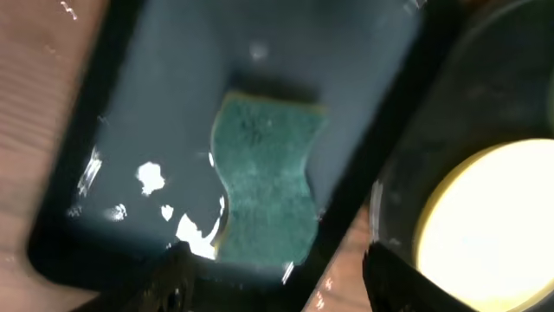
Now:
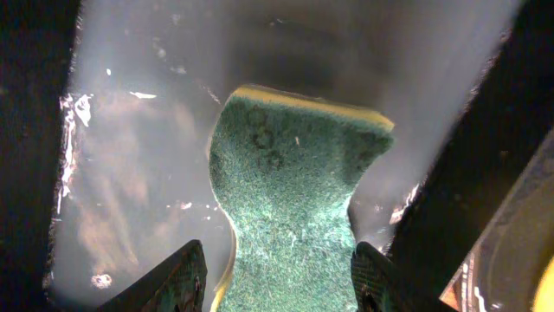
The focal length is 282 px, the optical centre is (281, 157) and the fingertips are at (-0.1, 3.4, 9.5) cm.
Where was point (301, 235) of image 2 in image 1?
[275, 185]
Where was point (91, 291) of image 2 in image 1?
[107, 219]
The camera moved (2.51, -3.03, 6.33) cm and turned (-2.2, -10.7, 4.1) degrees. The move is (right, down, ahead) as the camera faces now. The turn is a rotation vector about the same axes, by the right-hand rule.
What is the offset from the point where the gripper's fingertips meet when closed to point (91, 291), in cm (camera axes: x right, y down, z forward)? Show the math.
Match in image 1: (107, 219)
Lens distortion: small
Without the rotation = (107, 219) rotated by (2.2, 10.7, -4.1) degrees = (178, 212)
Parallax in x = 178 − 91 = 87 px
Pixels from centre = 178 − 281 = -103 px
Depth = (focal length × move right − pixels from centre × move ahead) / parallax = (282 × 2.51 − (-103) × 6.33) / 87 = (707.82 − (-651.99)) / 87 = 1359.81 / 87 = 15.6 cm
Right of the camera ≈ -10.7 cm
Down from the camera ≈ 7.5 cm
From the fingertips = (right, down, depth) − fingertips = (-10.7, 7.5, 15.6) − (-0.1, 3.4, 9.5) = (-10.6, 4.1, 6.1) cm
Between the fingers? no
